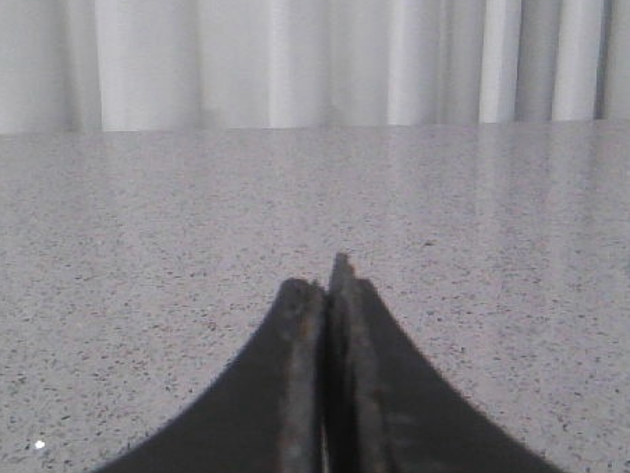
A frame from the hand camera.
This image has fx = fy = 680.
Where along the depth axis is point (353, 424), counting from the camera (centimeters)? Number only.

8.6

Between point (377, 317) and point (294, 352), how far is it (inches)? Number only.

0.7

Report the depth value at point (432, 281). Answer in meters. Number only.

0.387

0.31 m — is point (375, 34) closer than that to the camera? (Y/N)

N

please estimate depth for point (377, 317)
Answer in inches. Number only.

4.1

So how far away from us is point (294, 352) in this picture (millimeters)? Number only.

93

